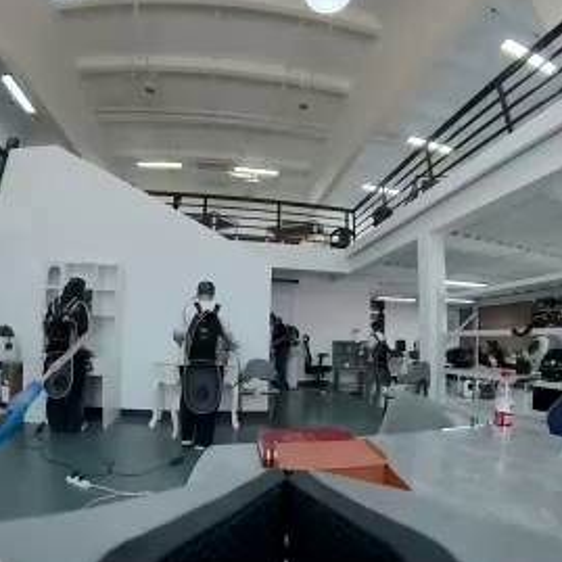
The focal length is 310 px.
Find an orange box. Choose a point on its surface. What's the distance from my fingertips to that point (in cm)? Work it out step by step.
Where the fingertips would meet: at (273, 465), depth ≈ 10.7 cm
Orange box: at (356, 458), depth ≈ 66.3 cm
Forward = object depth - fingertip depth = 66.3 - 10.7 = 55.6 cm
Right of the fingertips ≈ 14.9 cm
Down from the fingertips ≈ 26.4 cm
Total distance = √(forward² + right² + down²) = √(55.6² + 14.9² + 26.4²) = 63.3 cm
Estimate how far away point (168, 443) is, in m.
2.793
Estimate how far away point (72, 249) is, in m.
3.417
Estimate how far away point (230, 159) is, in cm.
760.3
